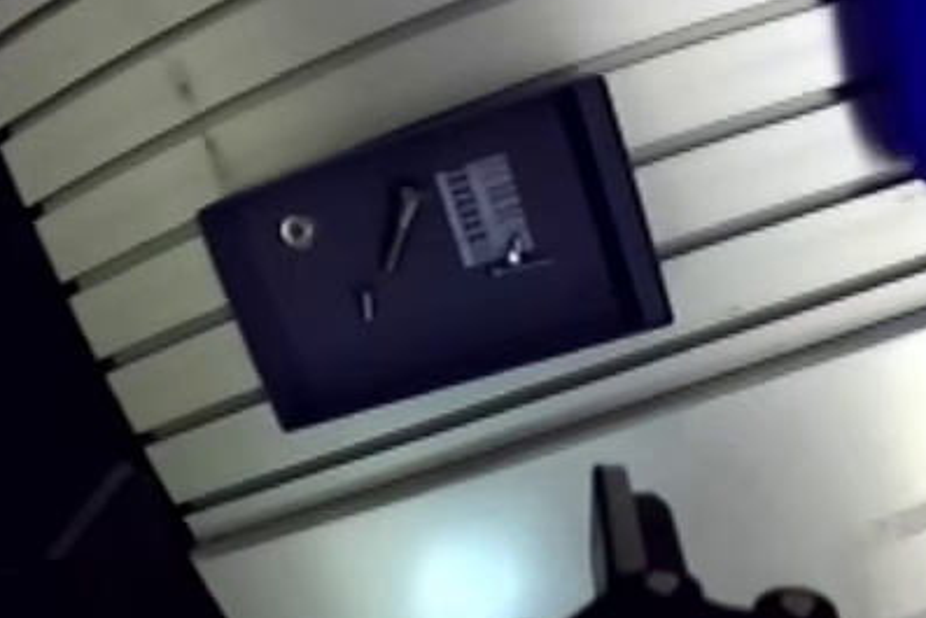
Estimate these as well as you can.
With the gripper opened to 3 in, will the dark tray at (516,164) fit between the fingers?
no
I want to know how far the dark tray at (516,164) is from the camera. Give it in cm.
I'd estimate 42.6 cm.
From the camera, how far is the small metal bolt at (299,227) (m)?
It's 0.442 m away.
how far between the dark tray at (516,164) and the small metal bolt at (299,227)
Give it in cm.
Roughly 11.5 cm in a straight line.
